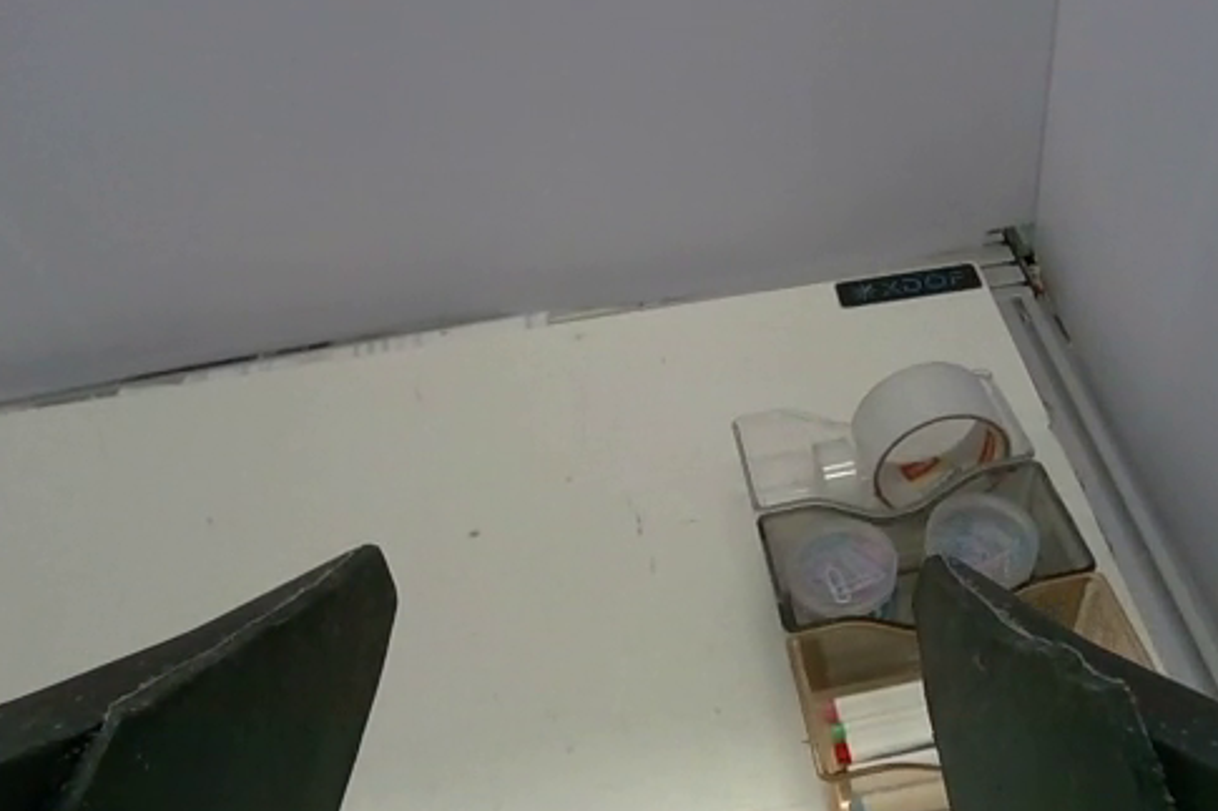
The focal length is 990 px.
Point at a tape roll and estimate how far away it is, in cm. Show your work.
Position in the image: (927, 425)
Edges: (860, 461), (993, 394)
Apparent size = √((993 - 860)² + (461 - 394)²) = 149 px
Actual size ≈ 8.4 cm
Depth = focal length · actual size / apparent size = 990 · 8.4 / 149 = 55.8 cm
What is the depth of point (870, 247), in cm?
82.5
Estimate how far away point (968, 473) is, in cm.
54.5
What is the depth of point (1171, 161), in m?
0.56
